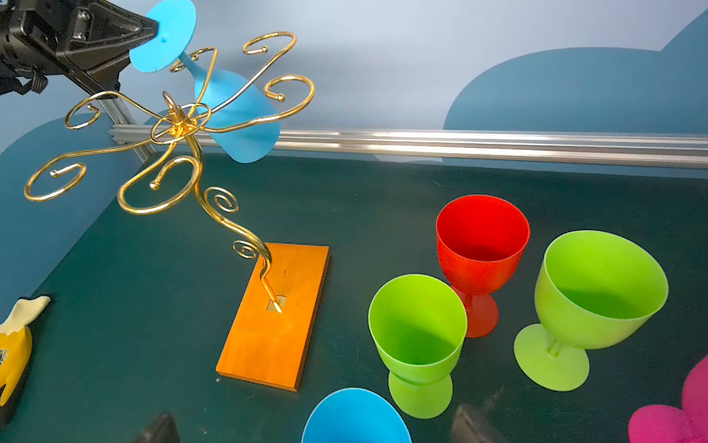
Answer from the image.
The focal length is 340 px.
what is distance between pixel <527, 90> and pixel <398, 255>
Answer in cm. Number only.
29.3
distance from pixel <67, 210> to pixel <294, 371>, in cm? Number only.
71.9
Can you tell how far pixel <290, 435> is from the camera, in cm? Number only.
41.5
Tell which is farther away: pixel <617, 43> or pixel <67, 210>.
pixel <67, 210>
If I'm looking through this camera, how far away is pixel <398, 255>, in cm? Number only.
56.7
Pixel <527, 90> is further than pixel <294, 371> by how much, in cm? Number only.
10.8
Tell me the distance between the camera and pixel <128, 364>. Answer in cm. Number only.
50.1
Pixel <290, 435> is how far from pixel <617, 43>, in cm? Number only.
61.2
